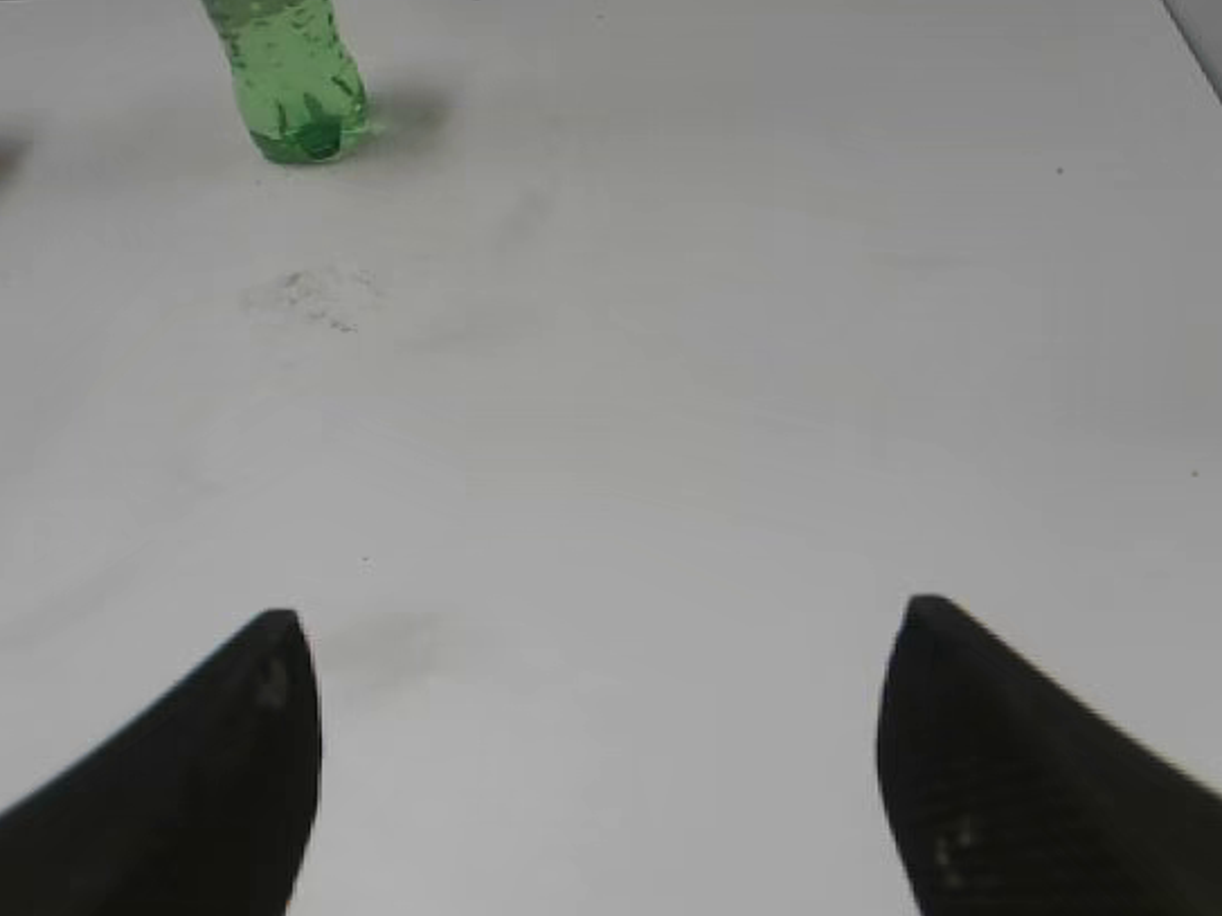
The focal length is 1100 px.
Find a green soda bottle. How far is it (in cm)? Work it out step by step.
Position in the image: (302, 100)
Edges: (233, 69), (338, 37)
Size in pixels = sqrt((338 - 233)^2 + (69 - 37)^2) = 110 px
Actual size: about 4.9 cm
Distance from the camera = focal length * actual size / size in pixels = 1100 * 4.9 / 110 = 49.0 cm
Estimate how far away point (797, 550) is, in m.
0.396
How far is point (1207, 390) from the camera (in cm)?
42.7
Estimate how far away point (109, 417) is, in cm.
45.0
